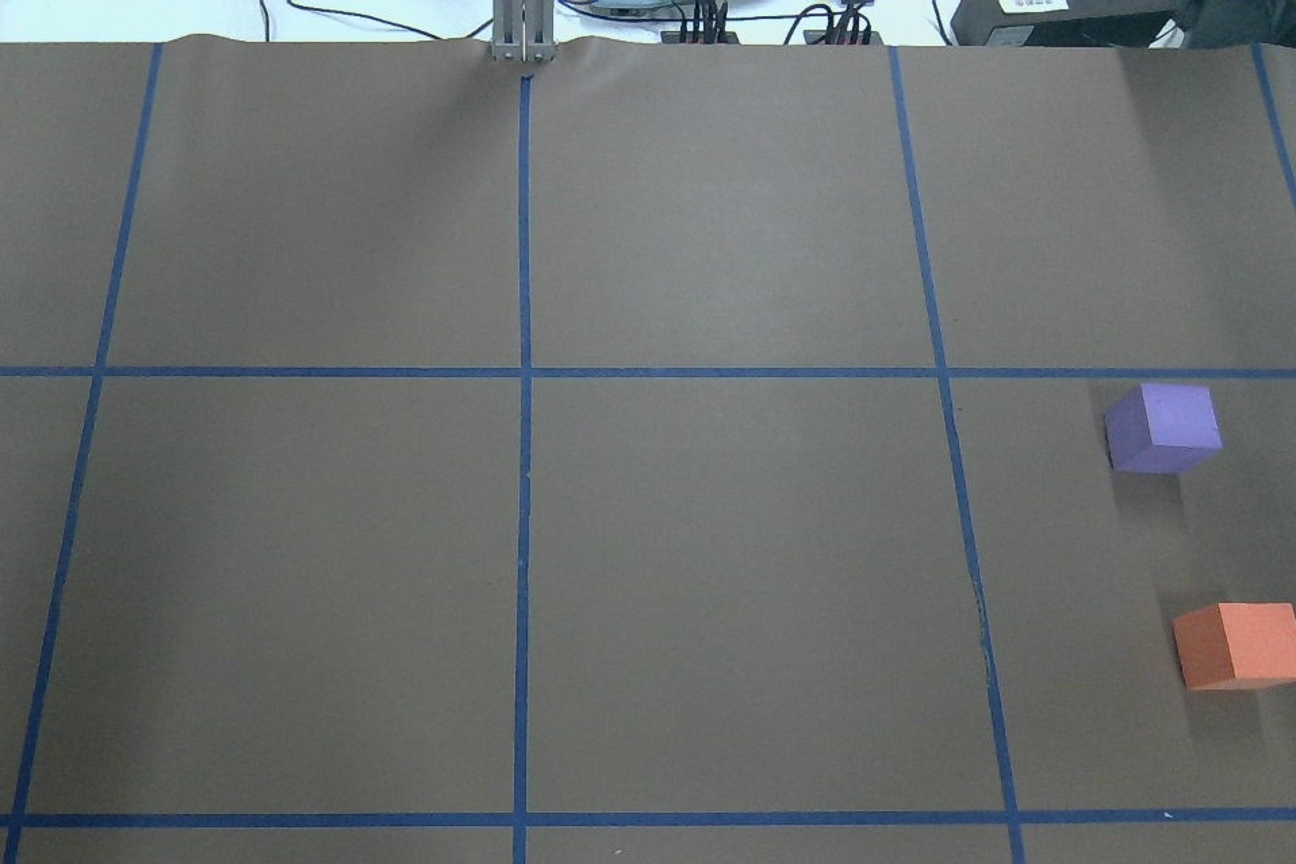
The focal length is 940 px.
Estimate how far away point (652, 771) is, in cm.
77.0
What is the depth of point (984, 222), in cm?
96.9
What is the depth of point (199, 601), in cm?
81.9
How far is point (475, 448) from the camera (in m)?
0.873
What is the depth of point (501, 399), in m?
0.890
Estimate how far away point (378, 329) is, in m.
0.922
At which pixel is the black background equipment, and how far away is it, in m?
(1203, 25), 1.147 m
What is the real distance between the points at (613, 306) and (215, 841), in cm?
59.6
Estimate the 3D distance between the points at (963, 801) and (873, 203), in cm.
59.0
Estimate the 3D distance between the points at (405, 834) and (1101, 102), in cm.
104.1
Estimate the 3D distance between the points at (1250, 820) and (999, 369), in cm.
43.2
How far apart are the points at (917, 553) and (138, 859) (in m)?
0.706
